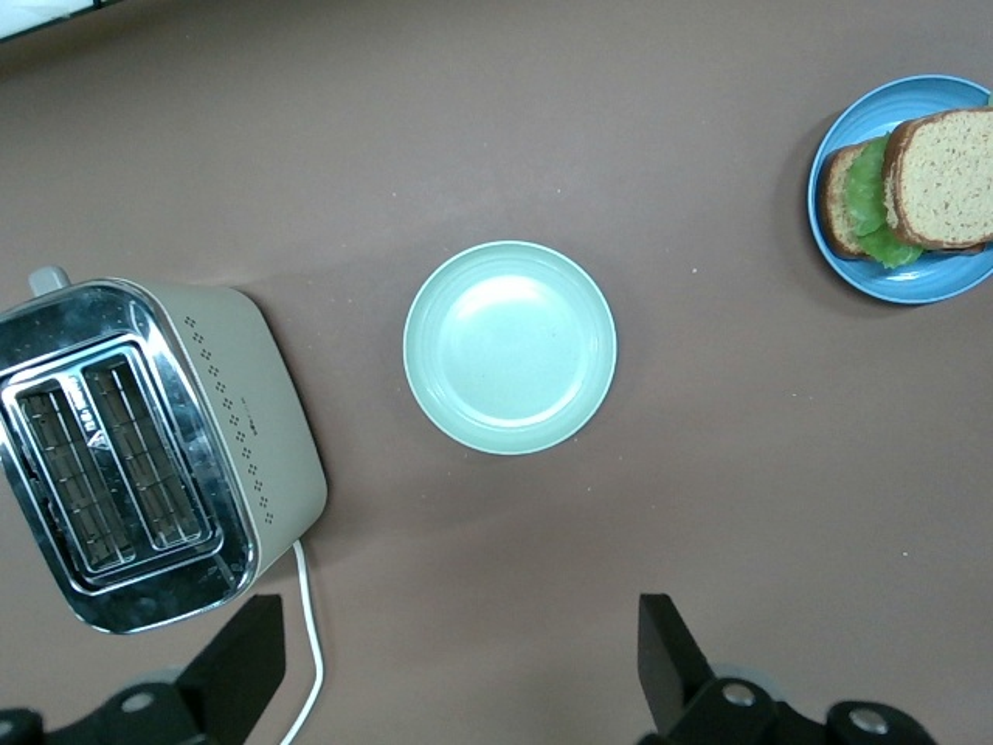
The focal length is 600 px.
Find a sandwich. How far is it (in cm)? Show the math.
Pixel: (931, 179)
Endpoints: (898, 124), (923, 255)
Size in pixels = sqrt((923 - 898)^2 + (255 - 124)^2) = 133 px
Real size: about 11.1 cm
Distance = focal length * real size / size in pixels = 600 * 11.1 / 133 = 50.1 cm
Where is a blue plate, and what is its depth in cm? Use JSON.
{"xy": [931, 280], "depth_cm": 55.2}
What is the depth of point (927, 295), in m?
0.548
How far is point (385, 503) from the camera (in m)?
0.605
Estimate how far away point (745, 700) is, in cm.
10.1
